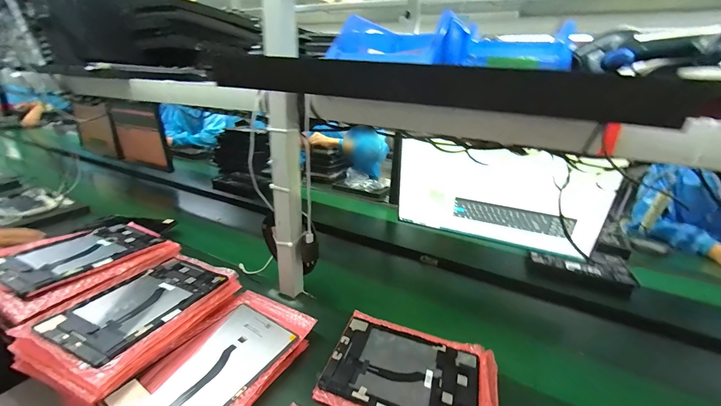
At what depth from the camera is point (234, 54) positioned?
1.104m

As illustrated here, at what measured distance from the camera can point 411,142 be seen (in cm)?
80.0

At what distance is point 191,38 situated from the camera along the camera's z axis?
0.991 meters

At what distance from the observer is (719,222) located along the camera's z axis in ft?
3.387

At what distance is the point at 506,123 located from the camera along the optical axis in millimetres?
441

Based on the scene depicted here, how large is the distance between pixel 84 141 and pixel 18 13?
0.806m

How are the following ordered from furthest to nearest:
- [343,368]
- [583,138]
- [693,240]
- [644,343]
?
1. [693,240]
2. [644,343]
3. [343,368]
4. [583,138]

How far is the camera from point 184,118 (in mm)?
2099

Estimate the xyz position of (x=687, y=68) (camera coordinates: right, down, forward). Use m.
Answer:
(0.399, -0.164, 0.374)

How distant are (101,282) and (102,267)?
3.1cm

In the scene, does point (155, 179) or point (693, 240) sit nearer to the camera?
point (693, 240)

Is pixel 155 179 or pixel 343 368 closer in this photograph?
pixel 343 368

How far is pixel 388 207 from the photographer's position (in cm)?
128.1

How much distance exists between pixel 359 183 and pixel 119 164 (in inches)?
46.72

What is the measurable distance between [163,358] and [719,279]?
1485mm

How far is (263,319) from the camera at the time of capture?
1.982 ft

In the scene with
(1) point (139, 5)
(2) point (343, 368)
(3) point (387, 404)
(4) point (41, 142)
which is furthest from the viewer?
(4) point (41, 142)

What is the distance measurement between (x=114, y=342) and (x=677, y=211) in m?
1.648

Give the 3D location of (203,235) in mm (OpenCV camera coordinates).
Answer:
(-525, 110, 1026)

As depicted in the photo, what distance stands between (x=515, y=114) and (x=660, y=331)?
0.707 meters

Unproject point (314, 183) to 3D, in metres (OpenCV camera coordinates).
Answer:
(-0.216, -0.092, 1.439)

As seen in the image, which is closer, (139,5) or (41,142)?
(139,5)

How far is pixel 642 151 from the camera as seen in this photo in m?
0.372
